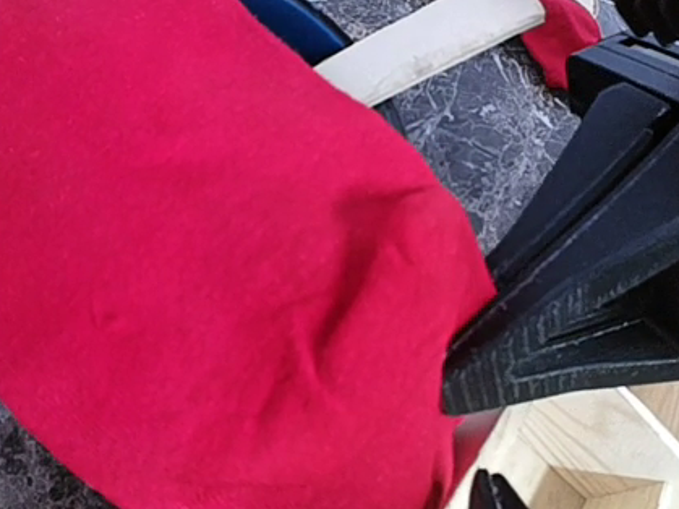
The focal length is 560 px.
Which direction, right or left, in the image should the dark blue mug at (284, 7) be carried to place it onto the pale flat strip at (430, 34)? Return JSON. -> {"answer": "right"}
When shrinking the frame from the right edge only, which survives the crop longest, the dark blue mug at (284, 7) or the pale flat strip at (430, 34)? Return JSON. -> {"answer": "the dark blue mug"}
